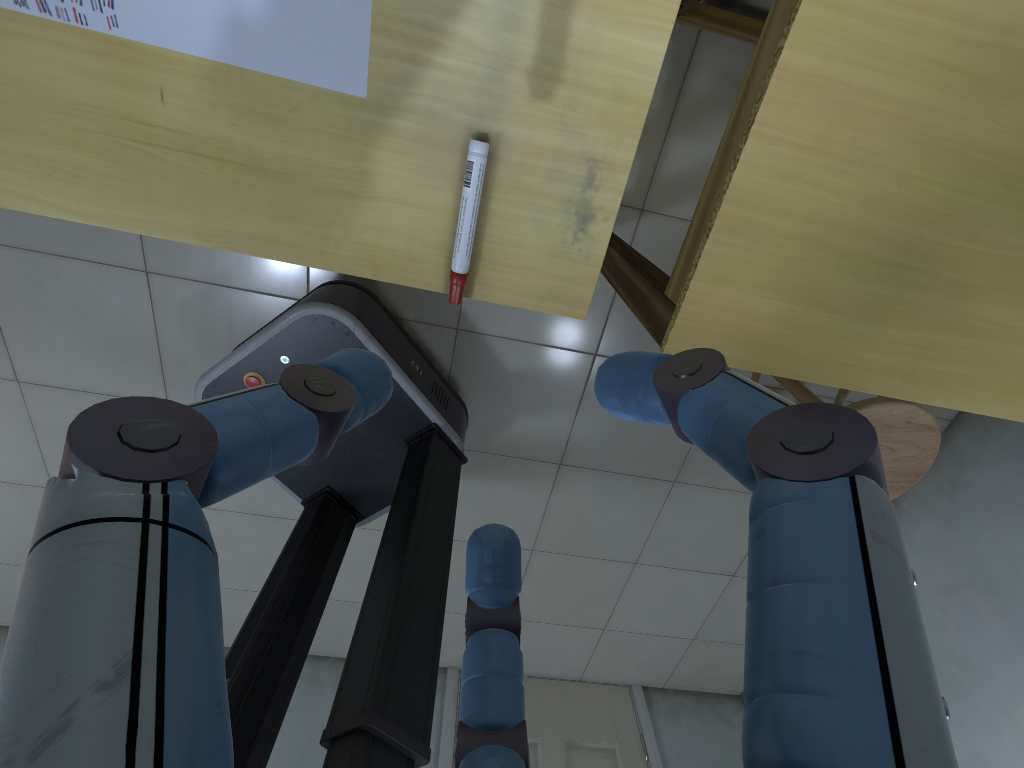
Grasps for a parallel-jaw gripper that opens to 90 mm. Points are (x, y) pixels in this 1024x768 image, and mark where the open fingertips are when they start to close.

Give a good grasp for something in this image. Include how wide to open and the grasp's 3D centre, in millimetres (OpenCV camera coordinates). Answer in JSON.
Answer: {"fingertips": [[446, 222], [487, 231]], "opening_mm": 38, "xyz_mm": [-42, -145, 423]}

